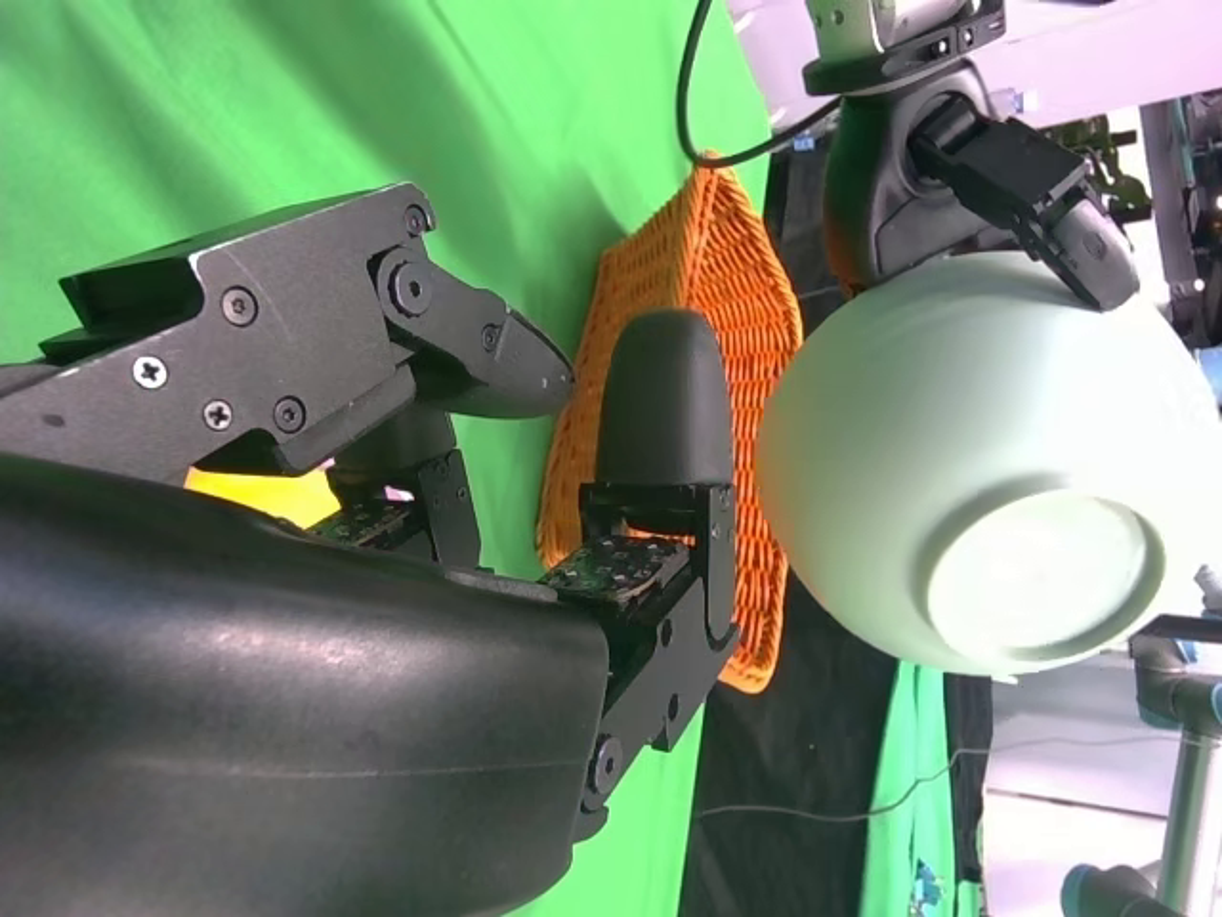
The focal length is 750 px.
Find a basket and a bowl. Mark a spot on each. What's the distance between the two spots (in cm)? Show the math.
Basket: pixel (751, 316), depth ≈ 55.0 cm
Bowl: pixel (974, 488), depth ≈ 26.9 cm
Difference in the image plane ≈ 12.0 cm
Depth difference = 55.0 - 26.9 = 28.1 cm
Distance = √(difference in the image plane² + depth difference²) = √(12.0² + 28.1²) = 30.6 cm
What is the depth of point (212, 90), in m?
0.243
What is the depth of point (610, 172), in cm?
48.4
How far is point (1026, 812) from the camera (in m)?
1.565
